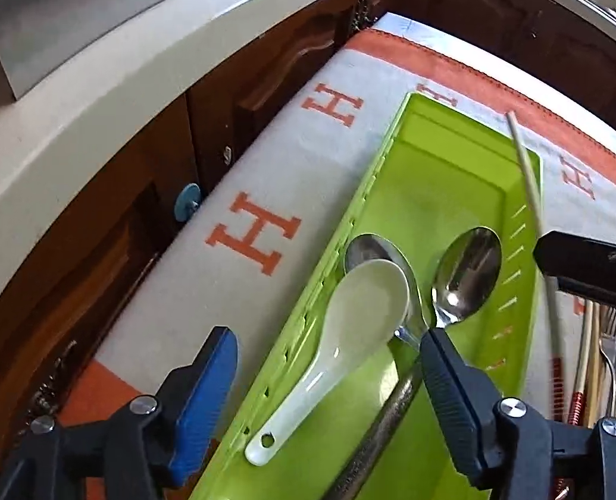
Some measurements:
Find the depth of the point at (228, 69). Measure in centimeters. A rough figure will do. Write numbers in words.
Twenty-seven centimetres.

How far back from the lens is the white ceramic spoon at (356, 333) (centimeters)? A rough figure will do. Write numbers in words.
Nineteen centimetres.

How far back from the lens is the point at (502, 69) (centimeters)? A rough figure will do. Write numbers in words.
Forty-one centimetres.

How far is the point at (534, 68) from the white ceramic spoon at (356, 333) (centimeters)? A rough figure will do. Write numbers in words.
Ninety-six centimetres.

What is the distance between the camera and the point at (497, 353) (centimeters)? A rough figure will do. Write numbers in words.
Eighteen centimetres.

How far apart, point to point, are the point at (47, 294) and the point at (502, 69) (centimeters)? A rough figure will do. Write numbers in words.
Fifty-six centimetres.

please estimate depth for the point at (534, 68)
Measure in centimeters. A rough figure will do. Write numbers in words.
Seventy-five centimetres.

